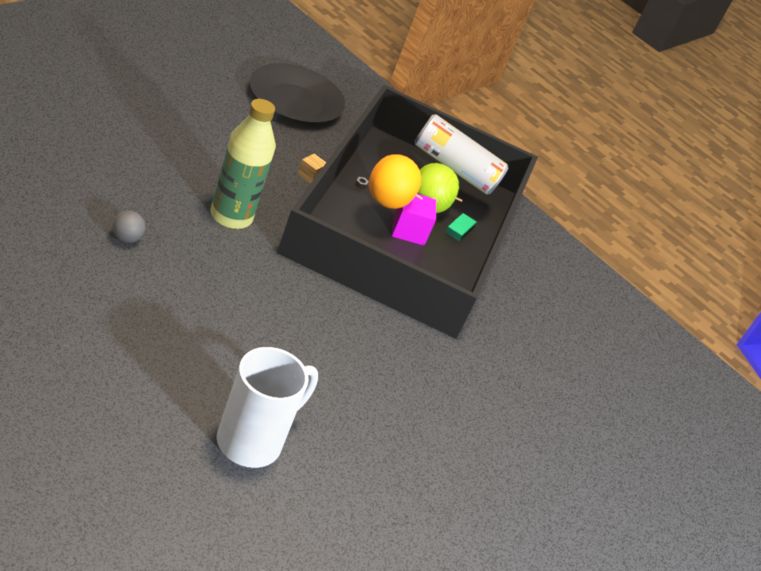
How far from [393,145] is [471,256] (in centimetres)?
25.1

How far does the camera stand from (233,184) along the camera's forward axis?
1.43m

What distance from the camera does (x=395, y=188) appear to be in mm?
1491

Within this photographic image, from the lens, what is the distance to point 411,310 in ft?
4.75

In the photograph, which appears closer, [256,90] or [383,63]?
[256,90]

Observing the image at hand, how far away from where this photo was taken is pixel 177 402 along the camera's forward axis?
48.44 inches

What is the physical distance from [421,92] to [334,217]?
179.5 centimetres

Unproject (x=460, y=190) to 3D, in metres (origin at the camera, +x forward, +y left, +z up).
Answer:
(1.694, -0.121, 0.144)

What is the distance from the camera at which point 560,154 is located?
3.38 m

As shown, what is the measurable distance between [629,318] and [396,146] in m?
0.44

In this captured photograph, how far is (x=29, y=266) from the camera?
4.299 feet

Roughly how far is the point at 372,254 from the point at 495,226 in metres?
0.30

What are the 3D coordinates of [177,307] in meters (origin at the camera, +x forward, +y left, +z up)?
(1.336, 0.243, -0.026)

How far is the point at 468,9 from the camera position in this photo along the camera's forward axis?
124.00 inches

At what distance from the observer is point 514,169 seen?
171.1 cm

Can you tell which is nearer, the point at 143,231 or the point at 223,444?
the point at 223,444

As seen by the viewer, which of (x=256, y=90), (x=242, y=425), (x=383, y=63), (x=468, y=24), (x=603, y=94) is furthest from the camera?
(x=603, y=94)
